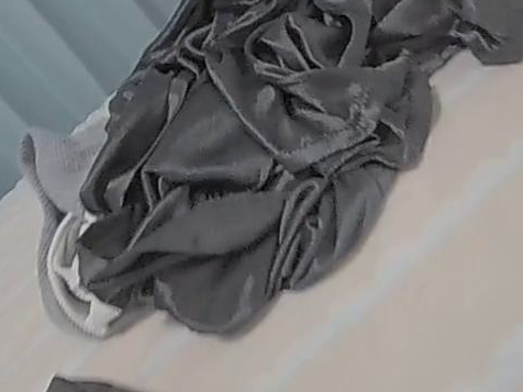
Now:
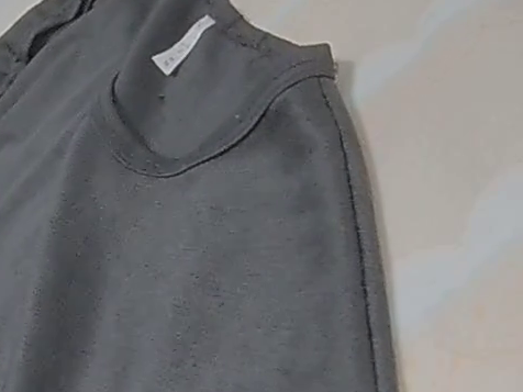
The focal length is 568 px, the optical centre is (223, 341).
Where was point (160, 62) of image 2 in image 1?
out of view
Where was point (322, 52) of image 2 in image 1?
out of view
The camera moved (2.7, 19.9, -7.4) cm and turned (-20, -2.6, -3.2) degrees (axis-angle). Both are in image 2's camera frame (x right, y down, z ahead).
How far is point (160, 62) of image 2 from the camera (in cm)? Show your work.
Match in image 1: out of view, so can't triangulate
Estimated depth ≈ 24.3 cm
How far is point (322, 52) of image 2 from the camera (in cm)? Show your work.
Match in image 1: out of view, so can't triangulate
Estimated depth ≈ 17.3 cm
